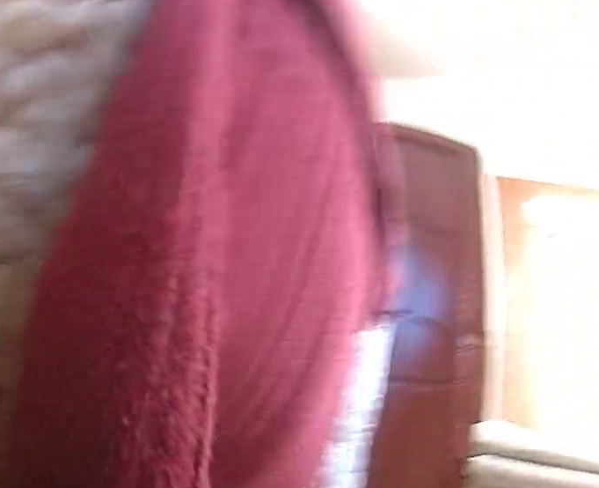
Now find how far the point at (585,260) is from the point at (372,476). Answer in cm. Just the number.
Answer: 117.4
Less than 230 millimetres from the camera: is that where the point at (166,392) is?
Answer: Yep.
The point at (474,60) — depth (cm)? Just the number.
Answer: 221.9
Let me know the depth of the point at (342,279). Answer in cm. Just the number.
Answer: 17.3
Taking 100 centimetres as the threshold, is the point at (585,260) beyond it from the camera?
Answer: Yep.
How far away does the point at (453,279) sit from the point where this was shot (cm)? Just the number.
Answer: 159.7
